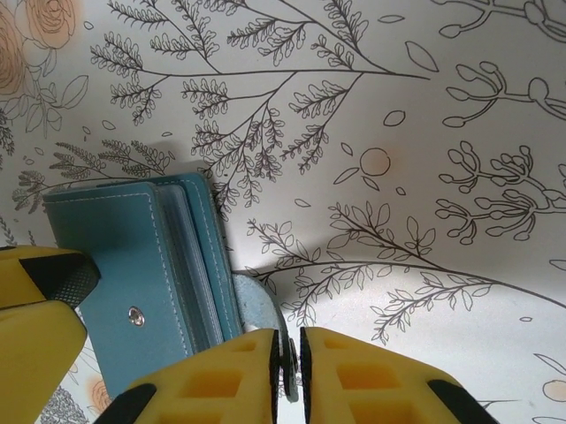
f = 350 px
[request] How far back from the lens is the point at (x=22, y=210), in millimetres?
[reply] About 178 mm
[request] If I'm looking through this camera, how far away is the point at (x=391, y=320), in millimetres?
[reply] About 119 mm
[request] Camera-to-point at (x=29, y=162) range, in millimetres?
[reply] About 165 mm
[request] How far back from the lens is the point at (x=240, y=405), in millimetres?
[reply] About 58 mm
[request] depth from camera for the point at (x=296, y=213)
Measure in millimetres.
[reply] About 120 mm
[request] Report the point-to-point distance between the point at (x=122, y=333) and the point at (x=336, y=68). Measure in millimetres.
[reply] About 134 mm
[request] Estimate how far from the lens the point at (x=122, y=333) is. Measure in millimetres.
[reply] About 145 mm
